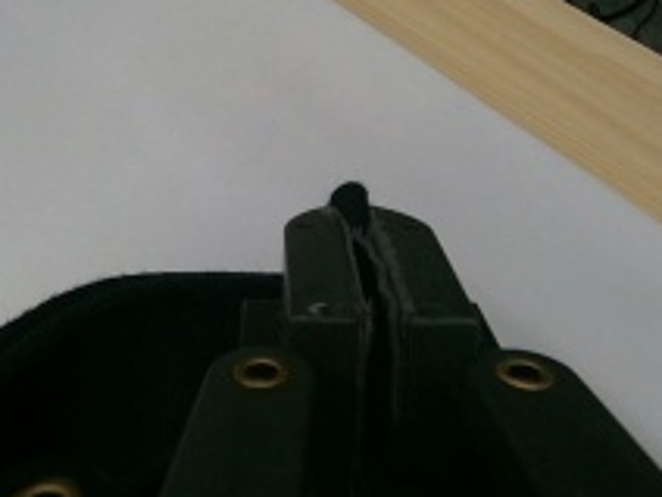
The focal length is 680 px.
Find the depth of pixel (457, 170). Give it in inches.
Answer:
Roughly 10 inches
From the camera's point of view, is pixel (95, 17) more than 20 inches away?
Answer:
No
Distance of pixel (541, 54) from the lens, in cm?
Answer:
Roughly 31 centimetres
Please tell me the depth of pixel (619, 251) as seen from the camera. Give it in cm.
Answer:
Roughly 23 centimetres
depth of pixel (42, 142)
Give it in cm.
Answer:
Roughly 26 centimetres
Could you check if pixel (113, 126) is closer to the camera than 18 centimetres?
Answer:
No
